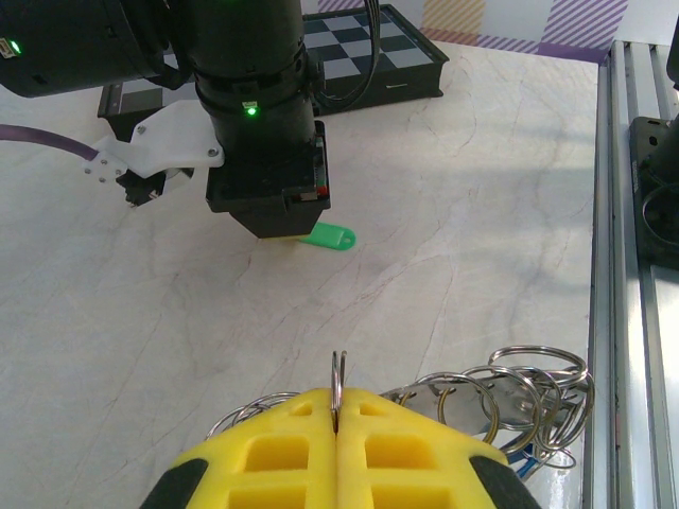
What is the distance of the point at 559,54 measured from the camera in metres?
0.591

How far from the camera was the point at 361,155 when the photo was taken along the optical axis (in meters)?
0.399

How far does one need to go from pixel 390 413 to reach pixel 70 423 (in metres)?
0.237

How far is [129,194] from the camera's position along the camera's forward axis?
0.824 ft

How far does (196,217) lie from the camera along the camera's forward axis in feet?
1.144

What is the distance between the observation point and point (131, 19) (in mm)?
159

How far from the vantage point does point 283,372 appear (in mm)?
254

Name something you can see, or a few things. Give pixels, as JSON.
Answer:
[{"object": "keyring", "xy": [338, 373]}]

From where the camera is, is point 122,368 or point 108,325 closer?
point 122,368

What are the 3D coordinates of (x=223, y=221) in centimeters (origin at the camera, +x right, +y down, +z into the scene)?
(-9.1, -2.9, 34.5)

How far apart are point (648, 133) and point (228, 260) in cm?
41.0

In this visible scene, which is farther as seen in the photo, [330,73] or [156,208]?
[330,73]

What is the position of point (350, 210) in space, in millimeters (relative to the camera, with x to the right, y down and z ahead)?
(14, -38, 349)

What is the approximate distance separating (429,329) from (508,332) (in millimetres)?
51

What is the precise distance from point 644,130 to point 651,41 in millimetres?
242

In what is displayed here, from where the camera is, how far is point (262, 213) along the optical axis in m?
0.235

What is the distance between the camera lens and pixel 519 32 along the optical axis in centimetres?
59.2

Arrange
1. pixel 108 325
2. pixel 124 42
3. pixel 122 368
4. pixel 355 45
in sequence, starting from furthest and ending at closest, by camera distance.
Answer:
pixel 355 45 > pixel 108 325 > pixel 122 368 > pixel 124 42
